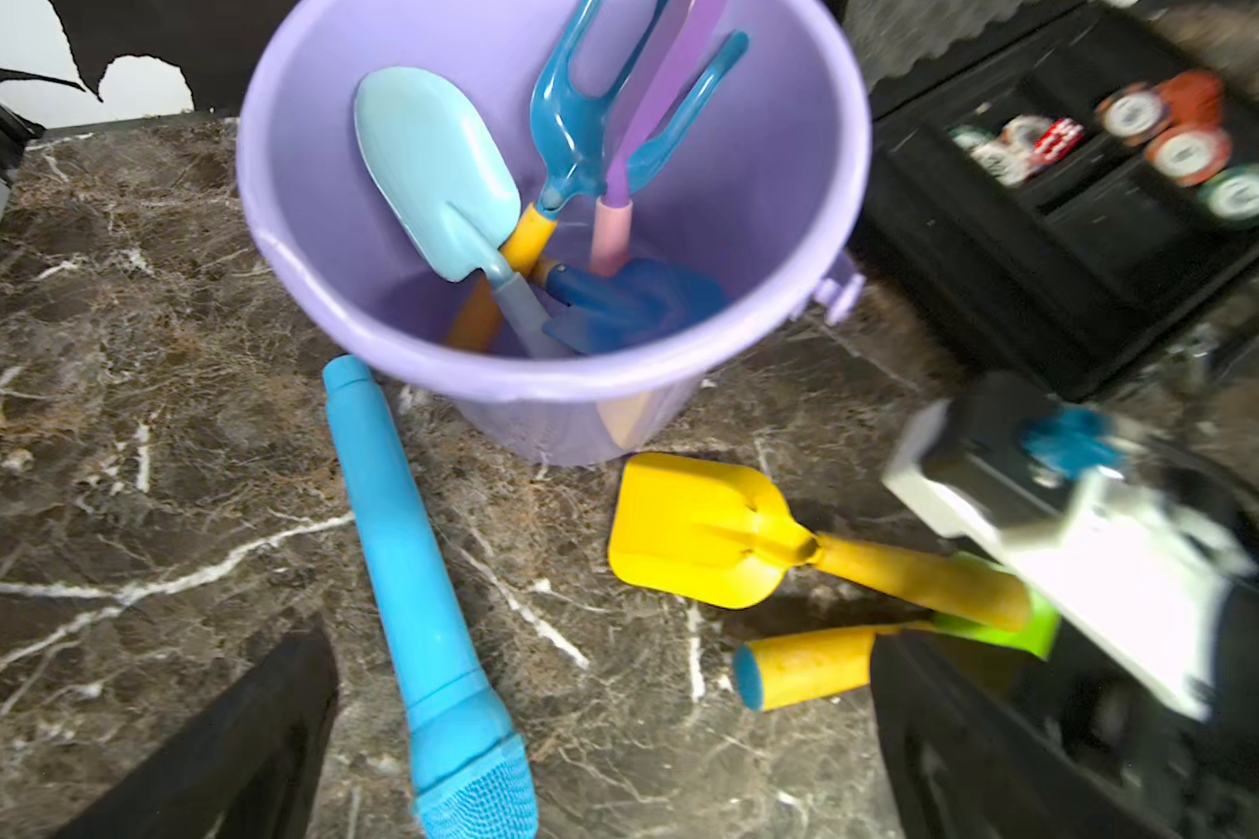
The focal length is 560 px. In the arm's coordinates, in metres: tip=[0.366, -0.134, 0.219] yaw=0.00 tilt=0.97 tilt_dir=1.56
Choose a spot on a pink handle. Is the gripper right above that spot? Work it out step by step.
Pink handle: pixel (615, 218)
Spot straight below the gripper: (593, 663)
Offset right in the picture ≈ 0.010 m
Offset up in the picture ≈ 0.171 m
Picture right, in the arm's axes = (cos(yaw), sin(yaw)) = (cos(0.00), sin(0.00)) = (1.000, 0.000)
Picture up, in the arm's axes = (-sin(yaw), cos(yaw)) = (0.000, 1.000)
Move = offset right × picture right + offset up × picture up = 0.010 × (1.000, 0.000) + 0.171 × (0.000, 1.000) = (0.010, 0.171) m
Target = tip + move = (0.366, -0.134) + (0.010, 0.171) = (0.376, 0.037) m
Distance to move = √(0.010² + 0.171²) = 0.171 m
Lined up (within 0.02 m)? 0.171 ≥ 0.02, so no
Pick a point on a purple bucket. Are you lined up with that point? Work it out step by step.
Purple bucket: pixel (455, 0)
Spot straight below the gripper: (593, 663)
Offset right in the picture ≈ -0.060 m
Offset up in the picture ≈ 0.236 m
Picture right, in the arm's axes = (cos(yaw), sin(yaw)) = (cos(0.00), sin(0.00)) = (1.000, 0.000)
Picture up, in the arm's axes = (-sin(yaw), cos(yaw)) = (0.000, 1.000)
Move = offset right × picture right + offset up × picture up = -0.060 × (1.000, 0.000) + 0.236 × (0.000, 1.000) = (-0.060, 0.236) m
Target = tip + move = (0.366, -0.134) + (-0.060, 0.236) = (0.306, 0.102) m
Distance to move = √((-0.060)² + 0.236²) = 0.244 m
Lined up (within 0.02 m)? 0.244 ≥ 0.02, so no
